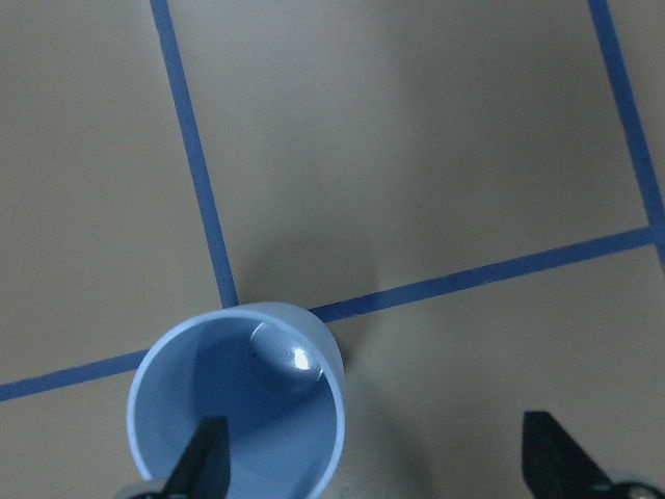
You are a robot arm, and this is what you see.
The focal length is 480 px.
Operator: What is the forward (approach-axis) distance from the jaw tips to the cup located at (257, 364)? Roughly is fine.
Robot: The cup located at (257, 364) is 4 inches ahead.
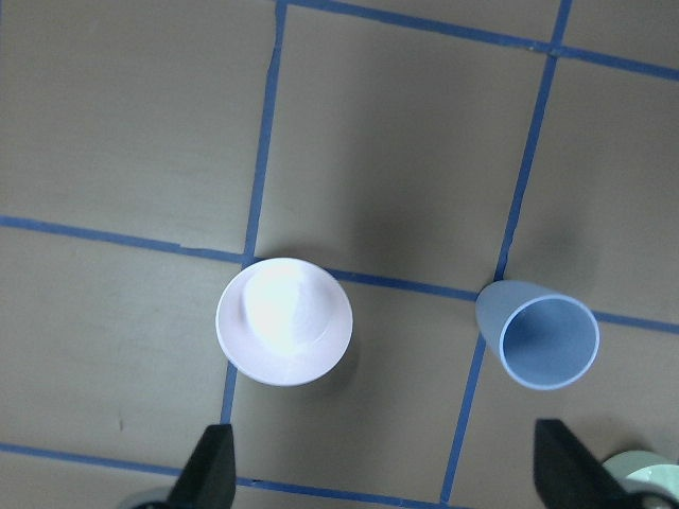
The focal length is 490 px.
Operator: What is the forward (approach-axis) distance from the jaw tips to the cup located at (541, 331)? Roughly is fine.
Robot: The cup located at (541, 331) is 11 inches ahead.
